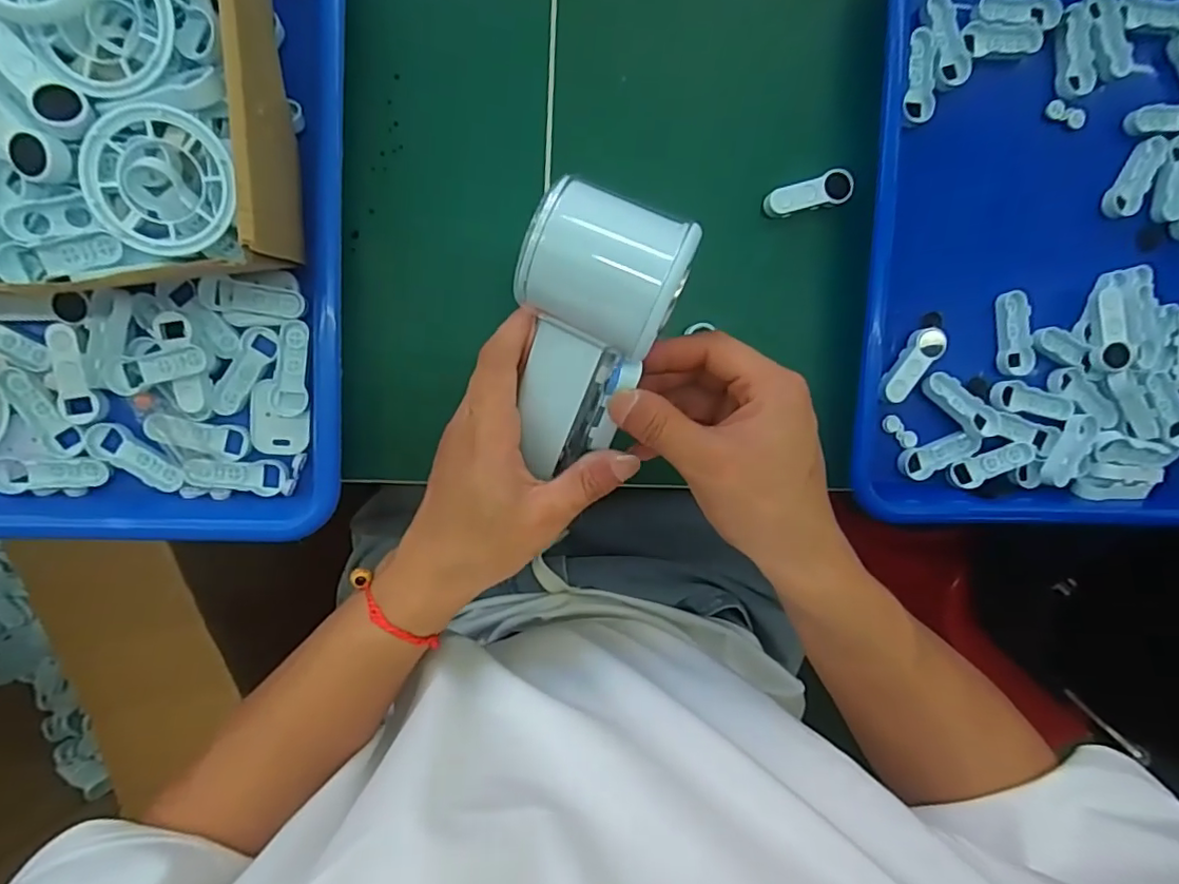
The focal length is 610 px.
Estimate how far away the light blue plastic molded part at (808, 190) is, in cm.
34.6
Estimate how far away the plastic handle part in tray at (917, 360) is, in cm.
35.9
